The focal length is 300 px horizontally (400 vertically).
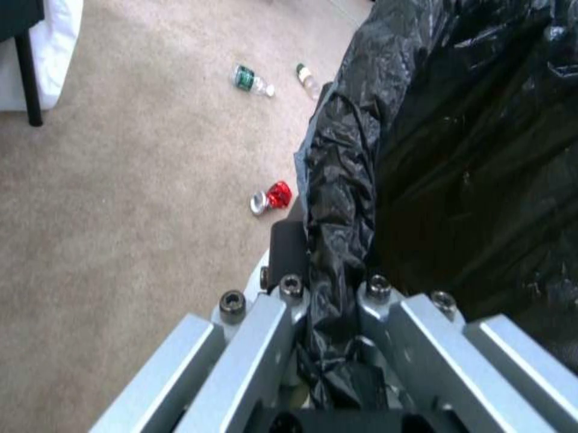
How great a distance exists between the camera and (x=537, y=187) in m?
0.176

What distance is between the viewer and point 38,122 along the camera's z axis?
0.666 metres

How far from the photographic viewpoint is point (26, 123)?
0.659 meters

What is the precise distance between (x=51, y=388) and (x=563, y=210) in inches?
24.65

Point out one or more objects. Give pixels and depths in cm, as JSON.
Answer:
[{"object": "crushed red can", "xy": [271, 197], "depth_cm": 80.5}]

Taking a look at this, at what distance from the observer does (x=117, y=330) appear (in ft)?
1.710

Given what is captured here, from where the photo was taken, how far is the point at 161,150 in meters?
0.788

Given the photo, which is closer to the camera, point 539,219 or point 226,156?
point 539,219

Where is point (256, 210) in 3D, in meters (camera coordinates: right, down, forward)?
(-0.087, -0.013, 0.787)

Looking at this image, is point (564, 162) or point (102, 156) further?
point (102, 156)

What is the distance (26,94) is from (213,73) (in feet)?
1.909

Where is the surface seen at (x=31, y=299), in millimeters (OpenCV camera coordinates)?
(-438, 105, 492)

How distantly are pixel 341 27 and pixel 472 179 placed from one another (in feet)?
7.131

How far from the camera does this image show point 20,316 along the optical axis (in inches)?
18.64

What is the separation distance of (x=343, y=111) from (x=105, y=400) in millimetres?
530

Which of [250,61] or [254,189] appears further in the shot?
[250,61]

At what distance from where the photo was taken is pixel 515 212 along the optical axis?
183 millimetres

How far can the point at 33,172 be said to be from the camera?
23.85 inches
